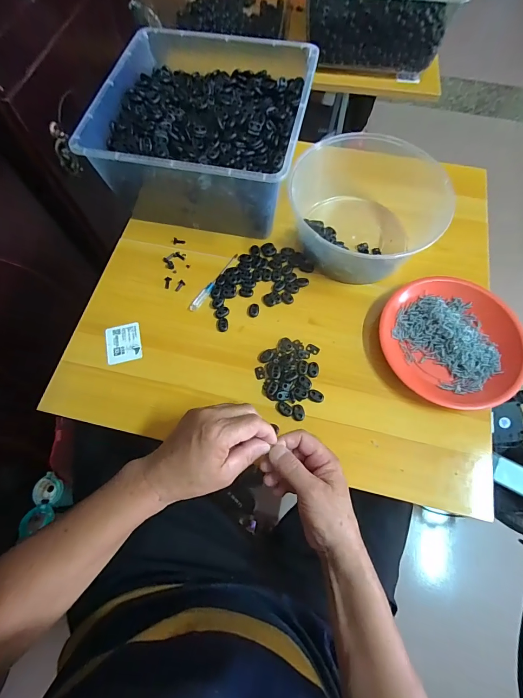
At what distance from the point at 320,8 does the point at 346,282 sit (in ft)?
1.883

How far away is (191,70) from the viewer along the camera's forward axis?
1.978 ft

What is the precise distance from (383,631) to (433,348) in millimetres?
335

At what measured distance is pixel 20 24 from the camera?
0.438 meters

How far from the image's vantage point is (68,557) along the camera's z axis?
0.294m

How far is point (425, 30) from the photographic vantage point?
2.108 ft

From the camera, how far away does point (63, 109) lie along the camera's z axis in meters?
0.532

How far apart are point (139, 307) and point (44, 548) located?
12.70 inches

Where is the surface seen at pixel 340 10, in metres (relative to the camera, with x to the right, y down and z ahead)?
(0.150, -0.641, 0.640)

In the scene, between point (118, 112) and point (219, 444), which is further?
point (118, 112)

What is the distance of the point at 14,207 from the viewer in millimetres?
536

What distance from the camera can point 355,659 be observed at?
31.0 cm

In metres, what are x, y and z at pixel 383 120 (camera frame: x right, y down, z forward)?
(0.607, -1.137, 1.680)

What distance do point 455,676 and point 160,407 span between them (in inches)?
33.46

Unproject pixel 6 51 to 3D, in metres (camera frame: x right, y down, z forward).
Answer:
(-0.324, -0.379, 0.430)

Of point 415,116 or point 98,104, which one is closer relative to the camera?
point 98,104

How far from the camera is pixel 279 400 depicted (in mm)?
453

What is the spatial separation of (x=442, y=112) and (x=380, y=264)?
1.658 metres

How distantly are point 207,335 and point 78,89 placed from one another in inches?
17.82

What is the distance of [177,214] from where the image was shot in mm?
544

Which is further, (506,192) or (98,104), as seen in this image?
(506,192)

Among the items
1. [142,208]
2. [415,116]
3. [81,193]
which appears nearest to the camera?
[142,208]

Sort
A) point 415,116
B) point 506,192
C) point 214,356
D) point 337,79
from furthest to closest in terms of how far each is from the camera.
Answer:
point 415,116, point 506,192, point 337,79, point 214,356
